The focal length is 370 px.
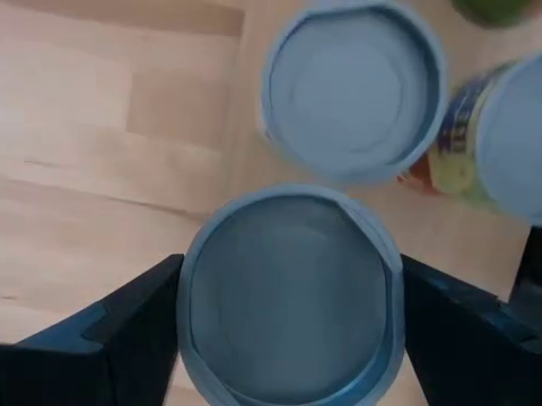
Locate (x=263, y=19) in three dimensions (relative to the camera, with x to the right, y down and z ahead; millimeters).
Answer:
(-4, -101, 201)

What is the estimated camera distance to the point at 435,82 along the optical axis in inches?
5.19

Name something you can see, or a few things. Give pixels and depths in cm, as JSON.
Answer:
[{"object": "can", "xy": [289, 296], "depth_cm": 9.8}]

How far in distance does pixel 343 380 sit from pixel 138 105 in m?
0.22

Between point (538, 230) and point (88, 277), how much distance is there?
11.87 inches

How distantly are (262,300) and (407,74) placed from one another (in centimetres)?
9.5

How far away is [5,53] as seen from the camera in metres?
0.23

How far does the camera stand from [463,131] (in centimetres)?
14.0

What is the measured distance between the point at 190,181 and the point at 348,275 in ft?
0.59

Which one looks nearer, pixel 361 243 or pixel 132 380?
pixel 132 380

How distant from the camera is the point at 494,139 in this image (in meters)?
0.14

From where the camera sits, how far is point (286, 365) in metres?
0.10

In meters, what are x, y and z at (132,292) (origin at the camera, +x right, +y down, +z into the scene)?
(-0.030, 0.019, 0.077)

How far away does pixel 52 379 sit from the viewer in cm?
4.4

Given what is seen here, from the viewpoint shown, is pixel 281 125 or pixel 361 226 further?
pixel 281 125

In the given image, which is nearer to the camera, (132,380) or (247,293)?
(132,380)

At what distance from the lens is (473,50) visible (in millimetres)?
208

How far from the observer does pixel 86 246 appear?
10.16 inches
